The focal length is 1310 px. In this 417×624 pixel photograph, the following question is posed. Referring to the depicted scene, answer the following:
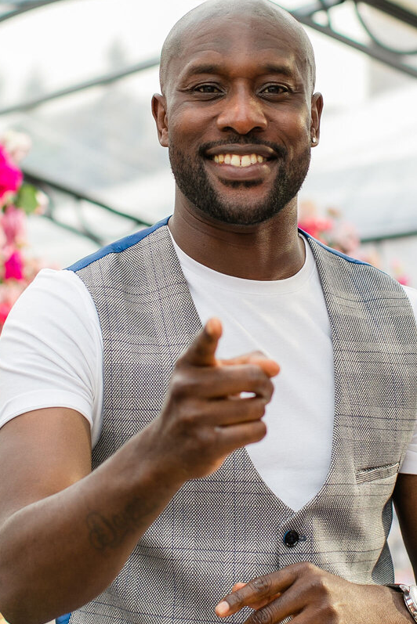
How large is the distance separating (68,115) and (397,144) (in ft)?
7.33

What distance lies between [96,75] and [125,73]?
15.3 inches

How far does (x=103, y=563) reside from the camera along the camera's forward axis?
1104mm

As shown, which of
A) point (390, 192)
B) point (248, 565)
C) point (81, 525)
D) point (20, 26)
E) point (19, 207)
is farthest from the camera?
point (390, 192)

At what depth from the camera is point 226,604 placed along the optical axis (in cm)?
112

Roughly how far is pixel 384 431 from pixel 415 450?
0.28 ft

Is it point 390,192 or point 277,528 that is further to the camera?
point 390,192

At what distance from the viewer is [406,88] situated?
794 cm

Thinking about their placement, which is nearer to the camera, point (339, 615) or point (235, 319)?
point (339, 615)

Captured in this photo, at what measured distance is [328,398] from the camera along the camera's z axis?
1.42 meters

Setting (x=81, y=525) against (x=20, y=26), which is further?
(x=20, y=26)

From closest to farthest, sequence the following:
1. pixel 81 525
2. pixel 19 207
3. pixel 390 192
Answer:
pixel 81 525, pixel 19 207, pixel 390 192

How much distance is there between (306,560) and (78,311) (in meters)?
0.34

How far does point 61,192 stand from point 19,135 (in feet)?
21.9

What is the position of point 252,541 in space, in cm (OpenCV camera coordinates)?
(4, 23, 132)

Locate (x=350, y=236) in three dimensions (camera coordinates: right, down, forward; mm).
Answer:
(512, -271, 4712)

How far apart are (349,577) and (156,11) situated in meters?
5.99

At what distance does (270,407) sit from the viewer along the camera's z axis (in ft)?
4.59

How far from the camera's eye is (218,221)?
4.63 ft

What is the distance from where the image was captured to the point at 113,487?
41.9 inches

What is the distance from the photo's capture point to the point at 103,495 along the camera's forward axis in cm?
107

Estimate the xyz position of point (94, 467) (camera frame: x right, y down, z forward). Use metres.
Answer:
(-0.12, 0.16, 1.36)

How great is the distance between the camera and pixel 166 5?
6995 millimetres
